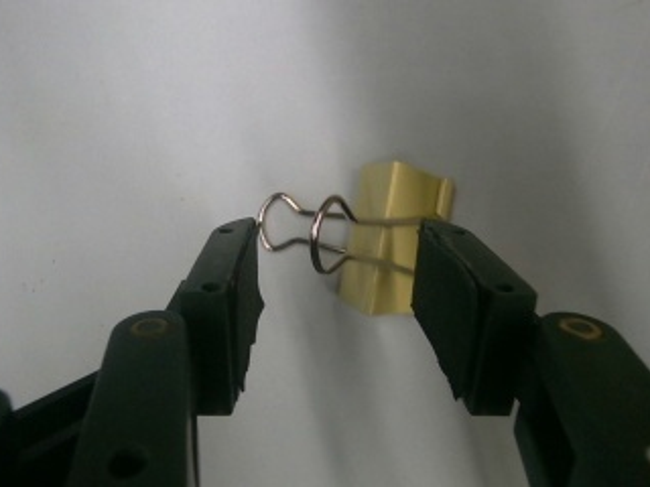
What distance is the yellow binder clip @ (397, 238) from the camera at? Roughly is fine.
5 in
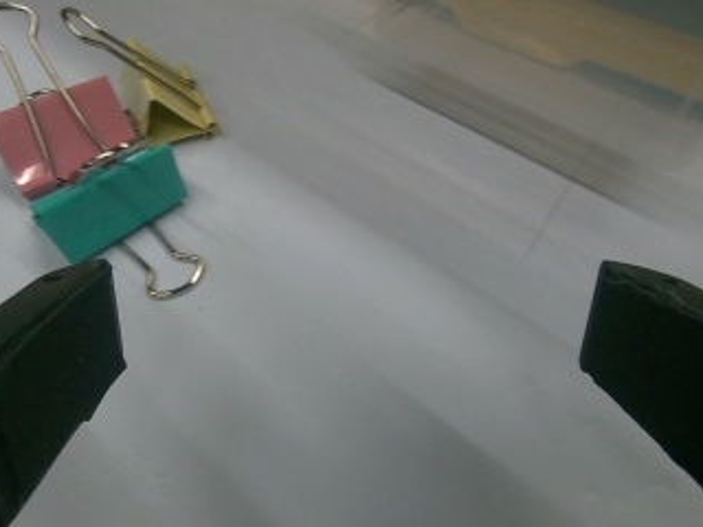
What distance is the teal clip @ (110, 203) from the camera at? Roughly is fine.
5 in
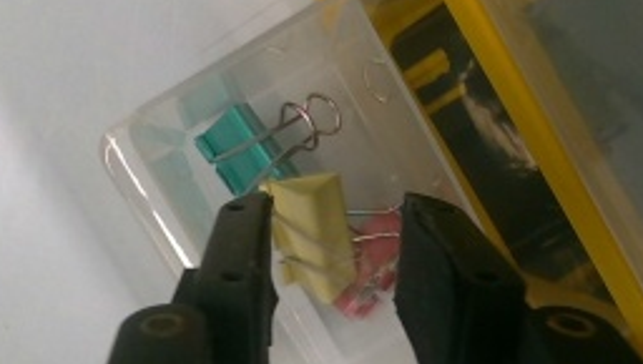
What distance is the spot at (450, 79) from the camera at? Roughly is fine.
9 in
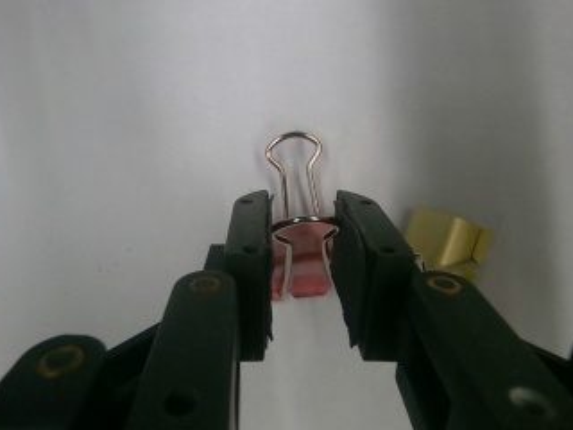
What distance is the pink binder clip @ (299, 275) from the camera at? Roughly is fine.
4 in
